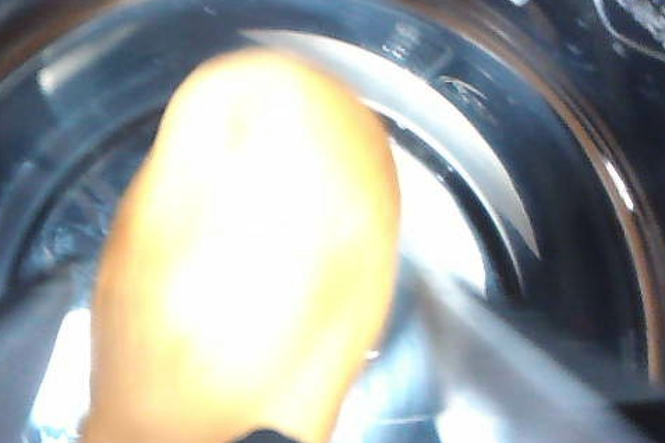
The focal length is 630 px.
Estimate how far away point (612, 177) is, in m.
0.142
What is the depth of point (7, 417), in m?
0.097
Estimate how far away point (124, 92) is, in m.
0.159
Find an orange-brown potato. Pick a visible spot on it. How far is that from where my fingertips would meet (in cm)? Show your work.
Where the fingertips would meet: pixel (262, 298), depth ≈ 12.3 cm
Orange-brown potato: pixel (247, 261), depth ≈ 11.3 cm
Forward = object depth - fingertip depth = 11.3 - 12.3 = -1.0 cm
Right of the fingertips ≈ -0.3 cm
Down from the fingertips ≈ -0.9 cm
Total distance = √(forward² + right² + down²) = √((-1.0)² + (-0.3)² + (-0.9)²) = 1.4 cm
